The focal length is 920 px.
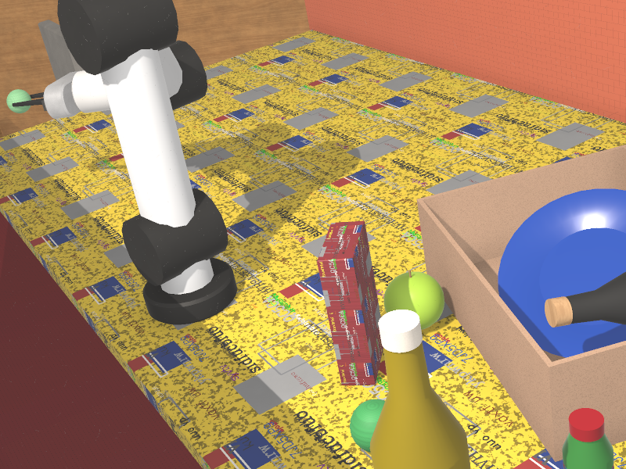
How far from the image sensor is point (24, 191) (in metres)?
1.81

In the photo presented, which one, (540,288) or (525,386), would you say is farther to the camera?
(540,288)

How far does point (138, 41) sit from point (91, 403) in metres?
1.58

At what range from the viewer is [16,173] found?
1907 millimetres

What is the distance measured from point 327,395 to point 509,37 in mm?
965

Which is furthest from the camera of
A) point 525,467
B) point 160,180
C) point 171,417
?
point 160,180

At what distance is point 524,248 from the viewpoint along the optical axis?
1144 millimetres

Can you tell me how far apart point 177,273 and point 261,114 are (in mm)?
764

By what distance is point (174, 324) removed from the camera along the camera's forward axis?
128.6 cm

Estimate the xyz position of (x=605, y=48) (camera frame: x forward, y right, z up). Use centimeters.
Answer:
(157.7, 49.9, 31.8)

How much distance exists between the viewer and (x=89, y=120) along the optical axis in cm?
211.8

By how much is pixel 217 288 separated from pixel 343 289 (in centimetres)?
30.1

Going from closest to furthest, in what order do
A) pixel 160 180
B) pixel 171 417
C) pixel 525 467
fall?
pixel 525 467, pixel 171 417, pixel 160 180

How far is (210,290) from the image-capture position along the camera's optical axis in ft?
4.21

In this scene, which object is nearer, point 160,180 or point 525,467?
point 525,467

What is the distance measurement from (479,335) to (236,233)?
0.53 m

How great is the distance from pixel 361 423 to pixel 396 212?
1.830ft

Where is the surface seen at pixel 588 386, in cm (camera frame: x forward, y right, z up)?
(89.8, 26.7, -14.8)

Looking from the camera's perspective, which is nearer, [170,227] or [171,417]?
[171,417]

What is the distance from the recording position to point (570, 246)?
1126 millimetres

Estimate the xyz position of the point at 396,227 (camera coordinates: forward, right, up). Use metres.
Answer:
(1.419, 0.128, 0.010)

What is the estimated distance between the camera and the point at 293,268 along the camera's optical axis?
4.480ft

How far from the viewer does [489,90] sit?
1850 millimetres
